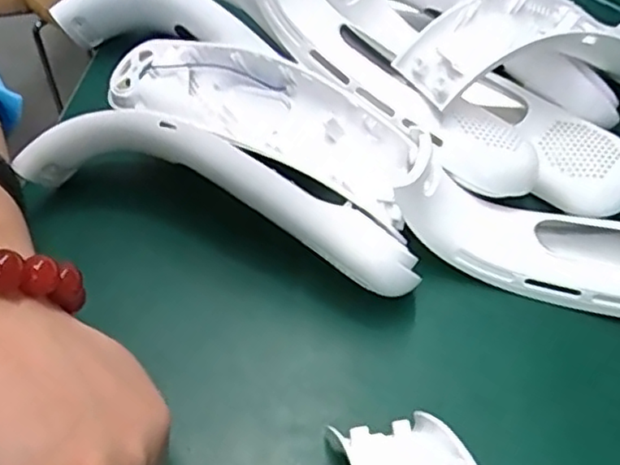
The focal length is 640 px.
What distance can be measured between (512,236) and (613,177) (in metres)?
0.066

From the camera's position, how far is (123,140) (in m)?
0.302

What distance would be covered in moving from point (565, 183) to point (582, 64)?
0.215 ft

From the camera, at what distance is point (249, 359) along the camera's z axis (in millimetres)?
288

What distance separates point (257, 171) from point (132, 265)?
89 mm

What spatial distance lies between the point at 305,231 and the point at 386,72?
0.319 ft

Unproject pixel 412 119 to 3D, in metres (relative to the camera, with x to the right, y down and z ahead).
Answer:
(0.051, -0.056, 0.318)

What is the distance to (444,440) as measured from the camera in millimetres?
243

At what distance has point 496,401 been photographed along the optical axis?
0.303 metres

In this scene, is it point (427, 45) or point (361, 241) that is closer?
point (361, 241)

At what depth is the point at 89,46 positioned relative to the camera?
1.332ft

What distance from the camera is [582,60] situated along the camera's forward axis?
1.100 feet

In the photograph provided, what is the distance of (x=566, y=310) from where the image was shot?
31.1 centimetres

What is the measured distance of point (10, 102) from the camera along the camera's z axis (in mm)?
310

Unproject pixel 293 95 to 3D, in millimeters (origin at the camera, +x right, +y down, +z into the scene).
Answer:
(-8, -69, 321)

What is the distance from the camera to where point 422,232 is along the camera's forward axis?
301 millimetres

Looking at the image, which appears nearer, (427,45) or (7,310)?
(7,310)

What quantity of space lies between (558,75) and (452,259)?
0.126 meters

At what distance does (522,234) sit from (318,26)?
148mm

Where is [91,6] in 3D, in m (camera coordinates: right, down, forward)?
(-0.133, -0.137, 0.386)

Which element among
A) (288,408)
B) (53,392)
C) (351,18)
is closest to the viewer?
(53,392)

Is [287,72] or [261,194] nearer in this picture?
[261,194]

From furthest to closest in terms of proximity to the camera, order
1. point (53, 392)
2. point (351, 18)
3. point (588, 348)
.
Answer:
1. point (351, 18)
2. point (588, 348)
3. point (53, 392)
